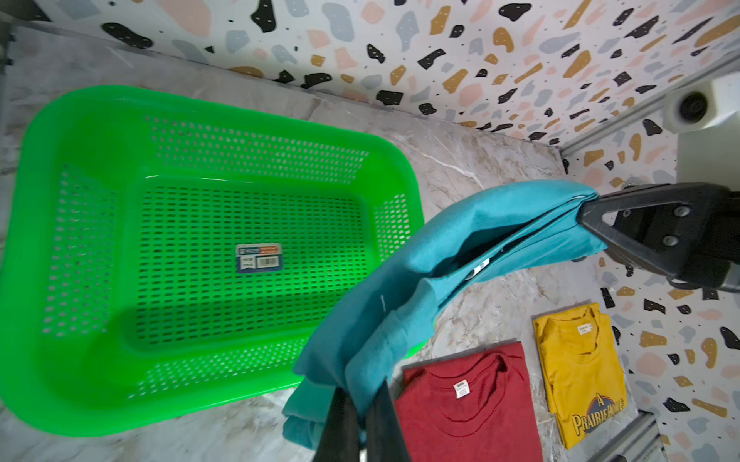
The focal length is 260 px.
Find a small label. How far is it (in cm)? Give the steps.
Position in the image: (258, 257)
Opposite edges: (258, 244), (260, 272)
Size in the image = √((260 − 258)² + (272 − 244)²) = 28 px
Physical size ≈ 3.4 cm
Distance = focal length × physical size / size in the image = 260 × 3.4 / 28 = 31.6 cm
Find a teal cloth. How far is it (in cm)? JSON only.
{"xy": [512, 225], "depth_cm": 15.1}
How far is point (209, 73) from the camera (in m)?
0.367
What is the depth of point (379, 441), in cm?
6.3
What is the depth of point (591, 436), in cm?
54.7
